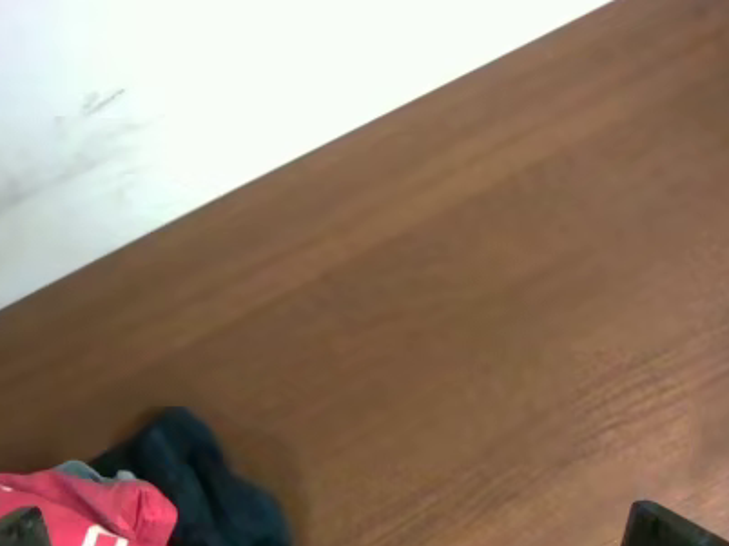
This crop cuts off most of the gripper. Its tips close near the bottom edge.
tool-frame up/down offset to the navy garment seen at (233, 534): Down 27.9 cm.
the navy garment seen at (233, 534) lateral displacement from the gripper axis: Left 8.5 cm.
